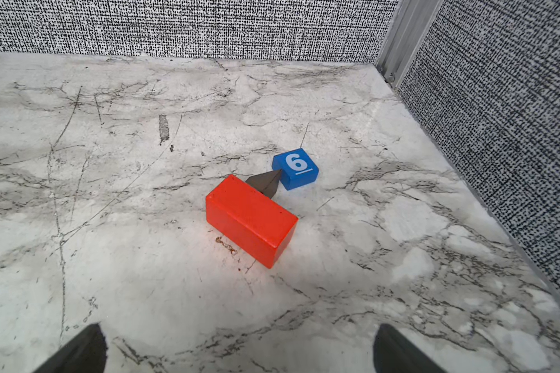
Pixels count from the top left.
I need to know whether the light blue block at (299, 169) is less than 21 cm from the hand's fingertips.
Yes
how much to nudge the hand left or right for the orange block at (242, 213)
Right: 0.3 cm
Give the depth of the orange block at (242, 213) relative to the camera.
18.5 cm
